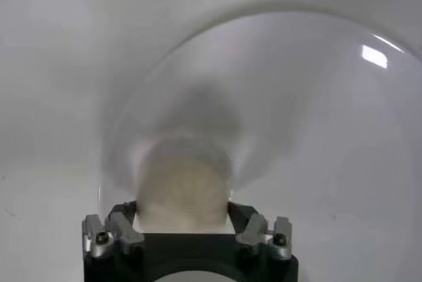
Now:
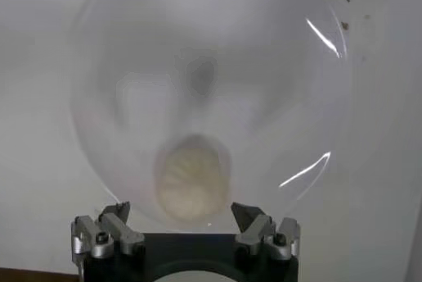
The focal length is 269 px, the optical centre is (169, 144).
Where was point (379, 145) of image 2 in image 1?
out of view
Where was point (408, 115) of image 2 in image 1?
out of view
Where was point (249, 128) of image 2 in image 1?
[330, 238]
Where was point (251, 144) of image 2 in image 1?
[335, 259]
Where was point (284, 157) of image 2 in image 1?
[383, 273]
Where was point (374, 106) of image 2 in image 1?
out of view
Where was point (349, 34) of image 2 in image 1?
out of view
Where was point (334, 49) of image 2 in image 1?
out of view
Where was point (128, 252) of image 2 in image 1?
on the gripper
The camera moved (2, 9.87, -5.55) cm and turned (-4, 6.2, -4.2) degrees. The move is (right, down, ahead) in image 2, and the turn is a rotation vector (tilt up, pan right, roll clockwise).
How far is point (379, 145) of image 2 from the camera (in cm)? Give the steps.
Match in image 1: out of view, so can't triangulate
Depth by eye ≈ 34.1 cm
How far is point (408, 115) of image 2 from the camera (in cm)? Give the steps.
Match in image 1: out of view, so can't triangulate
Depth by eye ≈ 34.0 cm
